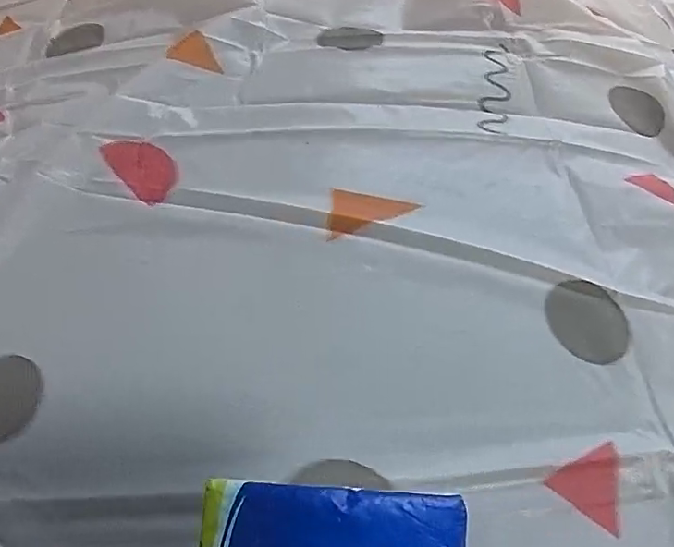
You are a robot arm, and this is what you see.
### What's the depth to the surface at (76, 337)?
about 153mm

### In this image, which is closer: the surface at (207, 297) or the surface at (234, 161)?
the surface at (207, 297)

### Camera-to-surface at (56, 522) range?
about 119mm

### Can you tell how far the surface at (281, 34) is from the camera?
about 250mm

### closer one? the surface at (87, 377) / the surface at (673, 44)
the surface at (87, 377)

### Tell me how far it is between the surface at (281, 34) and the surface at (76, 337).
about 170mm

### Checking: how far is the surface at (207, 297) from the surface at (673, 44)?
about 361mm

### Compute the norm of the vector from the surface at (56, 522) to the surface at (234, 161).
about 133mm

